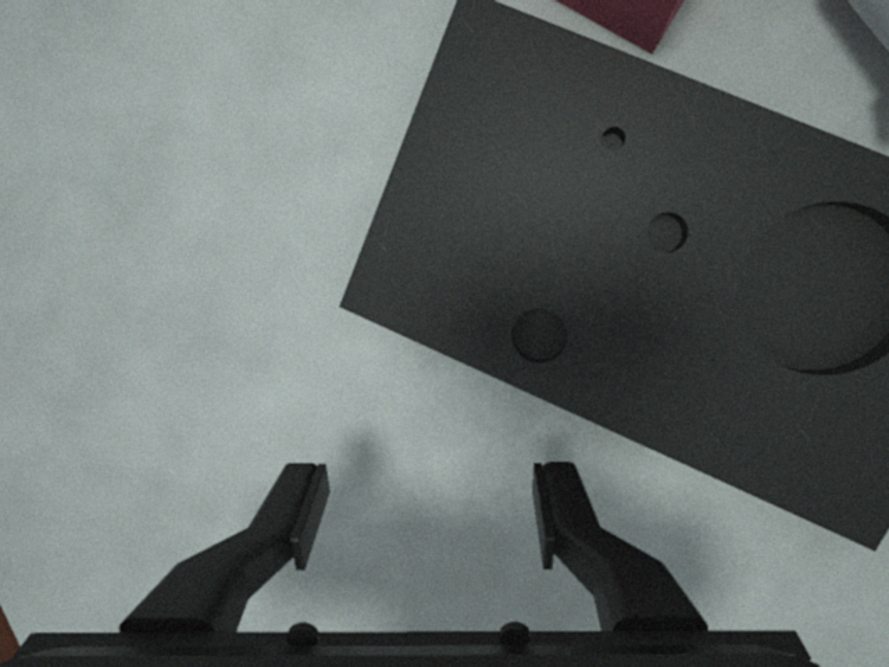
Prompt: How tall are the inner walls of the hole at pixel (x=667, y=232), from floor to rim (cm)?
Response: roughly 1.0 cm

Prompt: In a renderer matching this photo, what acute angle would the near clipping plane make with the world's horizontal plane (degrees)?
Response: roughly 13 deg

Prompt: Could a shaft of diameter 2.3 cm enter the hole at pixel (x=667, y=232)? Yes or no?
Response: no

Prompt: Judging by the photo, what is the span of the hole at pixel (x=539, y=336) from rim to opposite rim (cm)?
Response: roughly 1.7 cm

